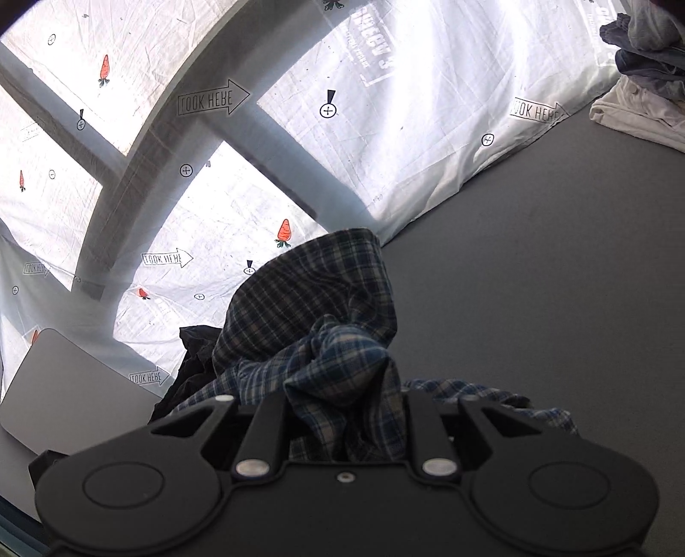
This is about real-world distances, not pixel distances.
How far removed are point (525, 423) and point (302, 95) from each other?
0.543 metres

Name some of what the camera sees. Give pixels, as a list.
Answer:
- grey board [72, 386]

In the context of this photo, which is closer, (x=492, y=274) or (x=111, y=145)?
(x=492, y=274)

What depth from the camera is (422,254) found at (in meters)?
0.511

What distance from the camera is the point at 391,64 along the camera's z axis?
0.409 m

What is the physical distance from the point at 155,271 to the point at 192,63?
0.509 m

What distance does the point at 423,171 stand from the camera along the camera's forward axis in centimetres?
55.0

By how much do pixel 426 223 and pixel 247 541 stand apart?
0.572m

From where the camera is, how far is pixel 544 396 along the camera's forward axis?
0.241m

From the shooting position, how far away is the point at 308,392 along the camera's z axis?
101 mm

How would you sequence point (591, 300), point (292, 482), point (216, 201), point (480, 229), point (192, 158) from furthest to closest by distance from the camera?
point (216, 201) > point (192, 158) > point (480, 229) > point (591, 300) > point (292, 482)

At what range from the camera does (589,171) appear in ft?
1.085

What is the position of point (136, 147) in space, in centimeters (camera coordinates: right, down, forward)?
(-42.9, -30.4, 48.7)

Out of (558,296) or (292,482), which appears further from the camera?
(558,296)

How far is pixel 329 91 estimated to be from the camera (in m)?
0.450

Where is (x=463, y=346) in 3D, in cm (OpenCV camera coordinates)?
(13.1, 5.6, 34.6)

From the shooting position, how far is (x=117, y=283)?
2.371 ft

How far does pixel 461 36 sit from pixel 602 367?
0.521 meters
